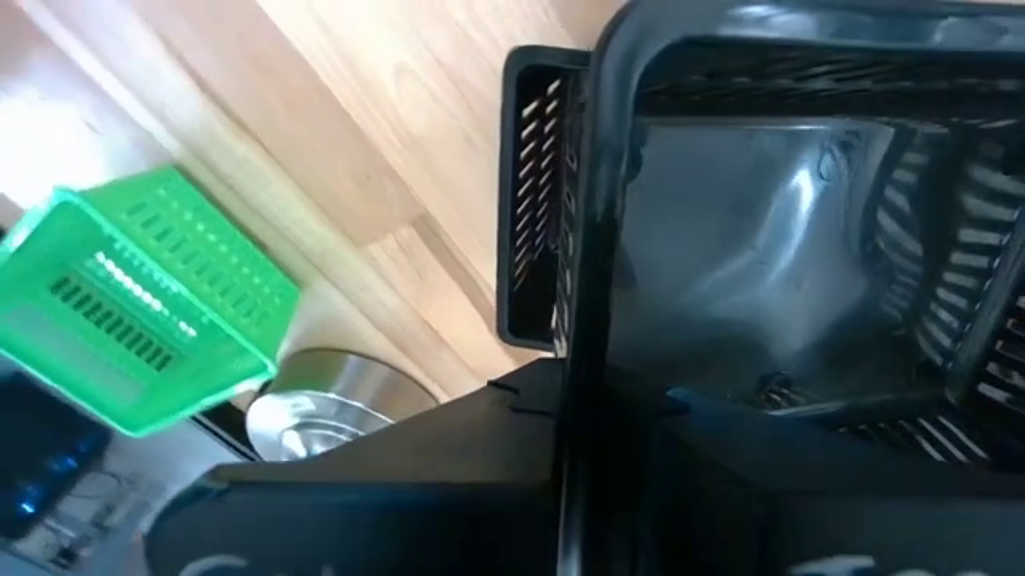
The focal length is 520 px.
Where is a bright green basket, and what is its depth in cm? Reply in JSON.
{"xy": [148, 301], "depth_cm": 30.1}
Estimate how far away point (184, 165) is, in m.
0.24
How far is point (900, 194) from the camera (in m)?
0.18
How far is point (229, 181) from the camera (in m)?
0.24
